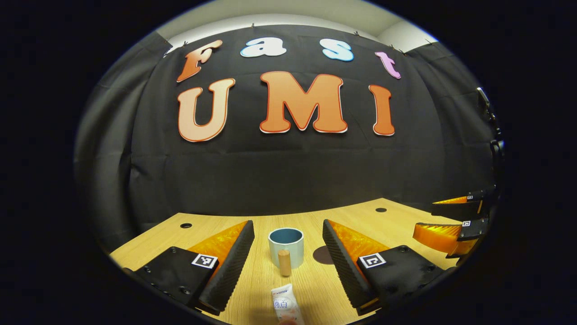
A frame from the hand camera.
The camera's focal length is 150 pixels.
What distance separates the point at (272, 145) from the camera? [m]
0.612 m
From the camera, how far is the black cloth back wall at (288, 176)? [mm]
623 mm
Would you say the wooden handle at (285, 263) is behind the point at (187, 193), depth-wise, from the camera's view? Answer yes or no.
no
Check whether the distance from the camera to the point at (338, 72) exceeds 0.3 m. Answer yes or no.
yes
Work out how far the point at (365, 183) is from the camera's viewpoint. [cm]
65.1 cm
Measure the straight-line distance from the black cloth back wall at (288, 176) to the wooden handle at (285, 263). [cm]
43.3 cm
